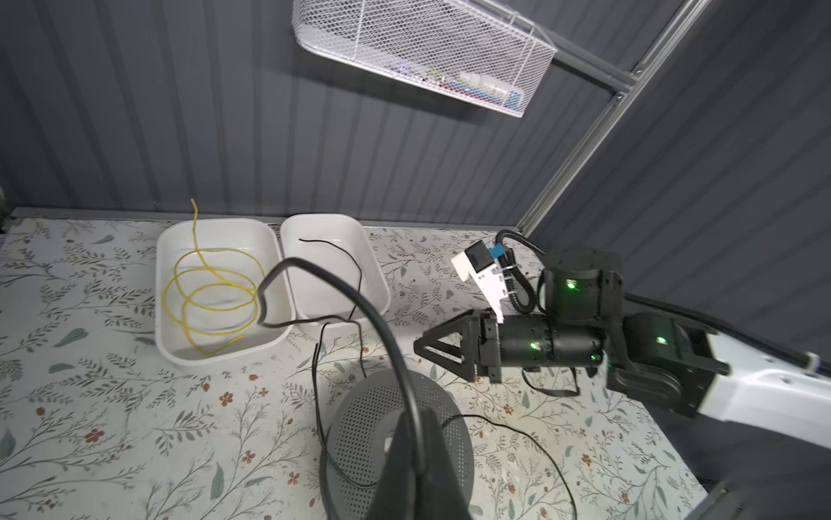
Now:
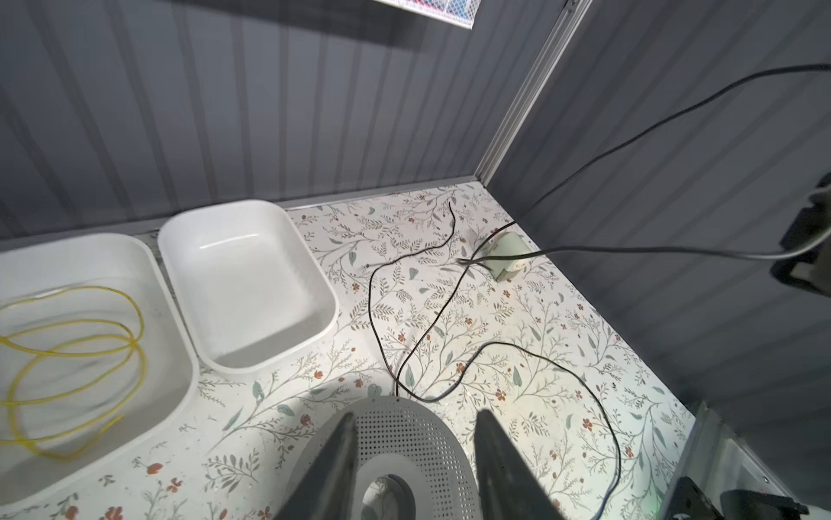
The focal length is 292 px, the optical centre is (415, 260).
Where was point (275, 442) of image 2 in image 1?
[329, 386]
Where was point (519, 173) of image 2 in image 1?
[557, 231]
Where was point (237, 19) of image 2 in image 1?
[361, 97]
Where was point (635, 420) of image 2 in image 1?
[638, 472]
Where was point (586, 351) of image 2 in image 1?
[597, 398]
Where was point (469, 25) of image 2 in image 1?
[519, 115]
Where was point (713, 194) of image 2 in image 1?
[734, 275]
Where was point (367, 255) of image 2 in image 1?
[415, 273]
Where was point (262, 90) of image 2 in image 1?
[364, 141]
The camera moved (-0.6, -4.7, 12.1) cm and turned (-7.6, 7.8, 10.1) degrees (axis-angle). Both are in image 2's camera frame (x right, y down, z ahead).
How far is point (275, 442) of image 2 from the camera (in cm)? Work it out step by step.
In image 1: (329, 386)
Lens distortion: small, but non-square pixels can throw off triangulation
Depth: about 33.8 cm
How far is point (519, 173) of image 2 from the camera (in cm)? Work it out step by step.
In image 1: (557, 231)
Lens distortion: small
Corrected for the turn = (557, 231) rotated by (7.6, -7.8, -10.1) degrees = (504, 173)
Disparity in x = 504 - 519 = -15 px
Pixels from centre = 504 - 415 = 89 px
Depth = (focal length * move right - pixels from centre * move ahead) / disparity = (292 * (-0.6) - 89 * 12.1) / (-15) = (-175.2 - 1076.9) / (-15) = -1252.1 / (-15) = 83.5 cm
